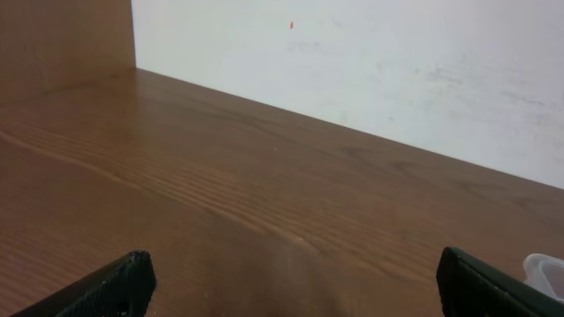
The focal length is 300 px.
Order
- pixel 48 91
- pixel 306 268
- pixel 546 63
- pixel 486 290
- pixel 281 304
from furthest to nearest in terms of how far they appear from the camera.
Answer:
pixel 48 91 → pixel 546 63 → pixel 306 268 → pixel 281 304 → pixel 486 290

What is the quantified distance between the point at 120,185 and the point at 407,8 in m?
0.503

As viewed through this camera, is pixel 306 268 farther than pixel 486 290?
Yes

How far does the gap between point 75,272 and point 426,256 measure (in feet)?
1.164

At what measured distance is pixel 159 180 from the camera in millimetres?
381

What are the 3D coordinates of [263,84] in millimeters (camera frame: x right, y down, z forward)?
(-39, -154, 625)

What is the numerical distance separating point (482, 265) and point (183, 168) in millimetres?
384

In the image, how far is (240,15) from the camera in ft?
1.885

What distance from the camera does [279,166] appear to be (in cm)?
45.1

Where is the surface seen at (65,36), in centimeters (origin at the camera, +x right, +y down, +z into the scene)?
(-38.4, -21.7, 53.5)

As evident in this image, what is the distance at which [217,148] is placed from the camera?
0.467 m

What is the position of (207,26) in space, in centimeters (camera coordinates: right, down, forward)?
(-15.0, -26.8, 60.6)

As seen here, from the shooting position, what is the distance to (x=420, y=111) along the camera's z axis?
550mm

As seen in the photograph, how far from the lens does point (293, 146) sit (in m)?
0.510

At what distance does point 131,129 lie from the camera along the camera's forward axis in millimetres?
474

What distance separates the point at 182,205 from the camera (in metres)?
0.350

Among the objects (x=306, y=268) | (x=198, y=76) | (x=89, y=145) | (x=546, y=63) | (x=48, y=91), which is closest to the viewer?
(x=306, y=268)

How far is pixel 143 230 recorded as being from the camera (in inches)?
12.13

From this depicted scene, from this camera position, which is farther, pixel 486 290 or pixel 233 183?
pixel 233 183

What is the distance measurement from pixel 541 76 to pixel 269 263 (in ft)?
1.702

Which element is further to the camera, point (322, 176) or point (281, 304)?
point (322, 176)

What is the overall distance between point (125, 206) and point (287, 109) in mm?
386

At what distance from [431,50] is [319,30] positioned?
19.7cm
